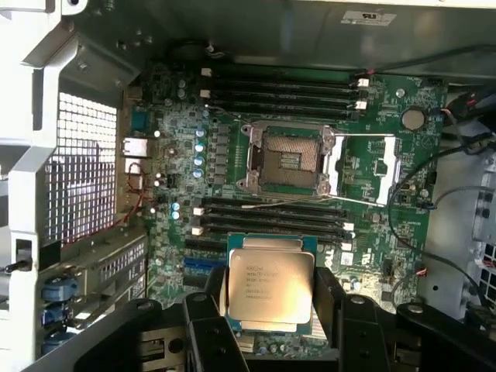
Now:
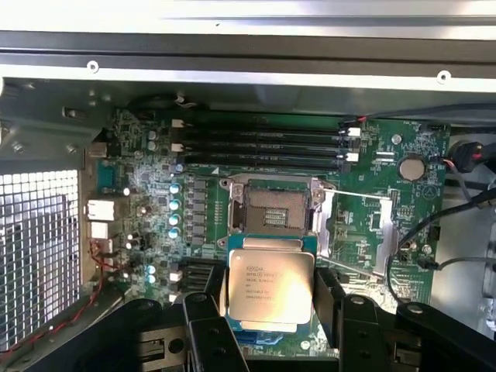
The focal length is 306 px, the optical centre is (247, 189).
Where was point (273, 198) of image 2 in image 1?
[289, 144]
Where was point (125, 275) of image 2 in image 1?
[152, 210]
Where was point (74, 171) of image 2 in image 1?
[114, 109]
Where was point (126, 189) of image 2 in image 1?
[157, 131]
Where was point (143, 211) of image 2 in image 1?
[171, 151]
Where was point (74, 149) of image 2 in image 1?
[120, 83]
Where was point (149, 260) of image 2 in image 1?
[174, 199]
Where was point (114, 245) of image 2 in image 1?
[143, 182]
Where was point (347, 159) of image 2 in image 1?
[356, 107]
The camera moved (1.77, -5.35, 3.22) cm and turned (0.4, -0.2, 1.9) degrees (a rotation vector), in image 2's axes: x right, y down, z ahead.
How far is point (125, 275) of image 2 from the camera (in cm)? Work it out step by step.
Match in image 1: (152, 210)
Lens distortion: small
With the camera's turn undone = (152, 210) rotated by (-0.4, 0.2, -1.9) degrees = (154, 215)
Shift in y = 215 − 275 = -60 px
Pixels from centre = 215 − 189 = 26 px
Depth = (focal length × move down − pixels from centre × move ahead) ÷ shift = (306 × (-5.35) − 26 × 3.22) ÷ (-60) = (-1637.1 − 83.72) ÷ (-60) = -1720.82 ÷ (-60) = 28.7 cm
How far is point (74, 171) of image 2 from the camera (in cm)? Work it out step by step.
Match in image 1: (114, 109)
Lens distortion: small
With the camera's turn undone = (114, 109) rotated by (-0.4, 0.2, -1.9) degrees = (113, 116)
Shift in y = 116 − 171 = -55 px
Pixels from centre = 116 − 189 = -73 px
Depth = (focal length × move down − pixels from centre × move ahead) ÷ shift = (306 × (-5.35) − (-73) × 3.22) ÷ (-55) = (-1637.1 − (-235.06)) ÷ (-55) = -1402.04 ÷ (-55) = 25.5 cm
